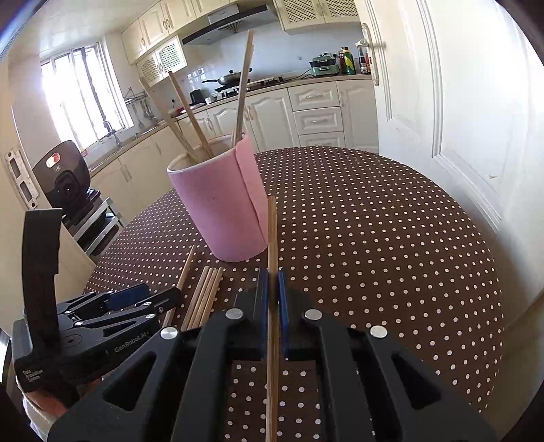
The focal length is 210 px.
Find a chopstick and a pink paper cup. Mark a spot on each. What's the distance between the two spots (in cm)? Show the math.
Chopstick: pixel (187, 108), depth ≈ 20.4 cm
Pink paper cup: pixel (221, 192), depth ≈ 16.7 cm
Offset across the image ≈ 12.2 cm
Depth offset = 20.4 - 16.7 = 3.7 cm
Distance = sqrt(offset across the image^2 + depth offset^2) = sqrt(12.2^2 + 3.7^2) = 12.7 cm
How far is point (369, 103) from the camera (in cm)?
131.7
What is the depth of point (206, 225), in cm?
19.1
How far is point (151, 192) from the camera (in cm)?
161.0
